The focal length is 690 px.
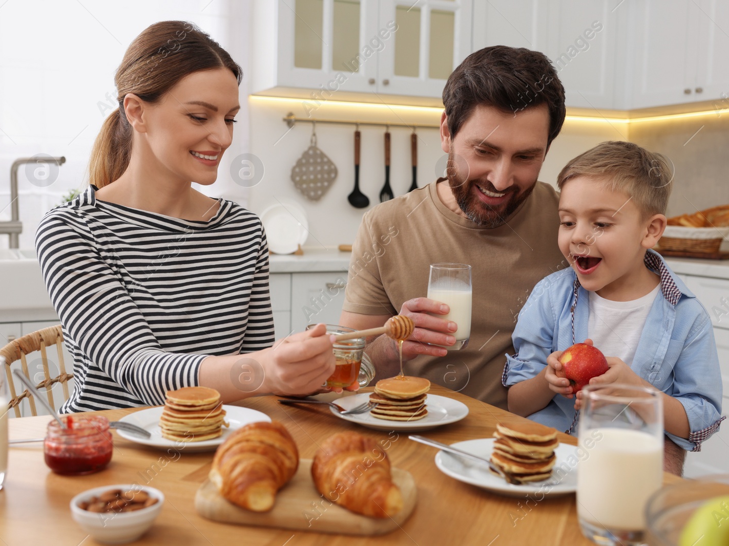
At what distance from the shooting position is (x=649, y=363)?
1.49m

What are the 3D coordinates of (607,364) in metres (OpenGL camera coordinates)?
(0.45, -0.17, -1.28)

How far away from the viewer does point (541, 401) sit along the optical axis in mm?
1526

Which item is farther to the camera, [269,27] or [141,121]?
[269,27]

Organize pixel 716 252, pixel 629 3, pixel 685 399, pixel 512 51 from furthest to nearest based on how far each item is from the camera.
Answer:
pixel 629 3
pixel 716 252
pixel 512 51
pixel 685 399

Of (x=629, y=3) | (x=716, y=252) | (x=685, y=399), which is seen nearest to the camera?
(x=685, y=399)

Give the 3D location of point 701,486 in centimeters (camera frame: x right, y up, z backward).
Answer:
(29, -18, -60)

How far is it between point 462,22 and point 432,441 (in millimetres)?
3096

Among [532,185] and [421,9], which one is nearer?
[532,185]

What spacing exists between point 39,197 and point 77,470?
2.69 meters

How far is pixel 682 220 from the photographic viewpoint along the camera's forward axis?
3.43 m

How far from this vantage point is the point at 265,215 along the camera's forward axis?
3601 millimetres

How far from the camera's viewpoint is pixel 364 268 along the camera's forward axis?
189 centimetres

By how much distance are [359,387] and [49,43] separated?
8.95 feet

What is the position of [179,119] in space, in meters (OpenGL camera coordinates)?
(-0.41, 0.34, -1.53)

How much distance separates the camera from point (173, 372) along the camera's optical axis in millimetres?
1221

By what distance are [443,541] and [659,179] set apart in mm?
1133

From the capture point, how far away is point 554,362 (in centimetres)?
133

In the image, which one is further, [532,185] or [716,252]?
[716,252]

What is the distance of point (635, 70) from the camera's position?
3999 mm

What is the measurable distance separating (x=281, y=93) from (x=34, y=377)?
185 centimetres

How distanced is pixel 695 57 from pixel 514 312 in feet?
8.24

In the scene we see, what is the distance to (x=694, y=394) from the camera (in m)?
1.46
